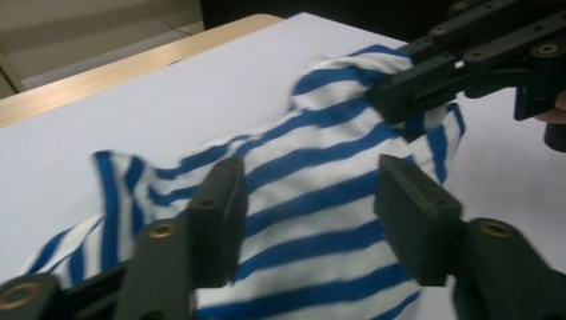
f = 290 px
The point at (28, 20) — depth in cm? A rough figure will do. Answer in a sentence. In this image, the depth of the point at (28, 20) is roughly 104 cm.
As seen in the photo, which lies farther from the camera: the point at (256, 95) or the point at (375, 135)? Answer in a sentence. Of the point at (256, 95) and the point at (375, 135), the one with the larger depth is the point at (256, 95).
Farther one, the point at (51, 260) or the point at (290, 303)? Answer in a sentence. For the point at (51, 260) versus the point at (290, 303), the deeper object is the point at (51, 260).
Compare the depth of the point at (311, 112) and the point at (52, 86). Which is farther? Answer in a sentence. Out of the point at (311, 112) and the point at (52, 86), the one further from the camera is the point at (52, 86).
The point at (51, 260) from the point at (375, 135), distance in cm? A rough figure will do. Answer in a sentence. The vector from the point at (51, 260) to the point at (375, 135) has a length of 17 cm.
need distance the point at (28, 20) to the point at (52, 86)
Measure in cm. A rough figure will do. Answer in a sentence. The point at (52, 86) lies at a distance from the point at (28, 20) of about 103 cm.
